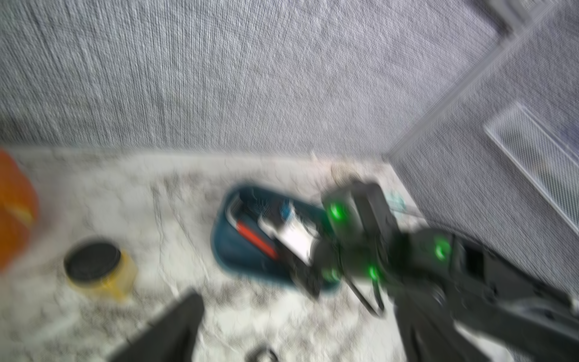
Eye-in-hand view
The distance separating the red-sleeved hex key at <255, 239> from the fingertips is 30 cm.
